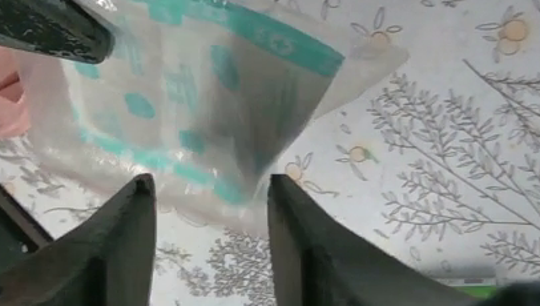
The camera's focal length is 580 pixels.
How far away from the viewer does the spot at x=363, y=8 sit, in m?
0.292
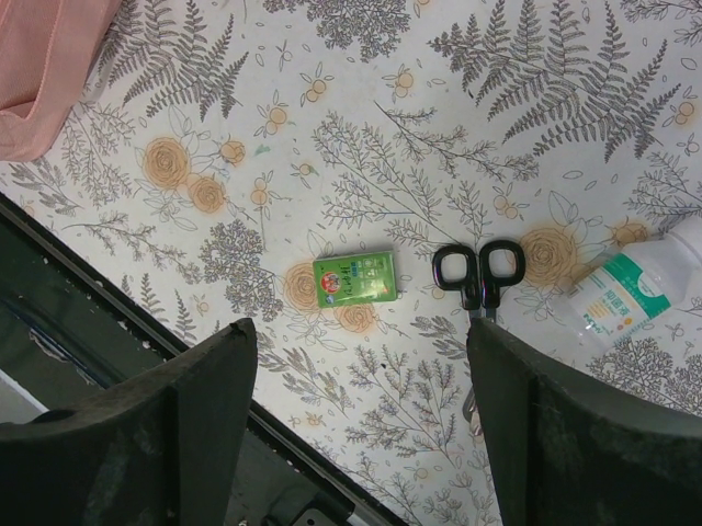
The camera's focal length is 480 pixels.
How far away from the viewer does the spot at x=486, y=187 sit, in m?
0.324
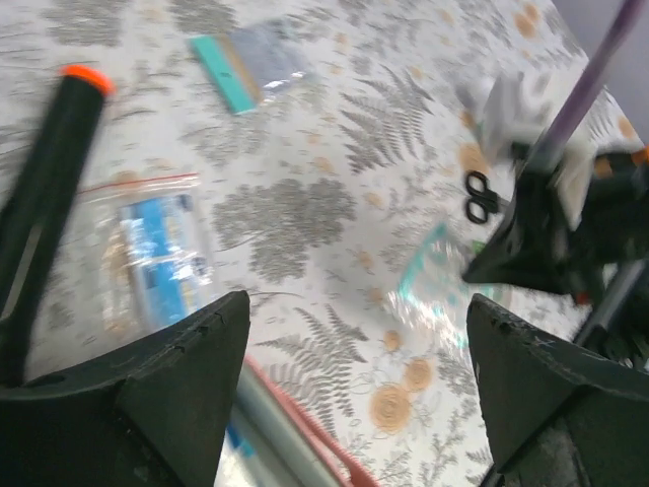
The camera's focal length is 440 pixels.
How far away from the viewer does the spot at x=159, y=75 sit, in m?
0.369
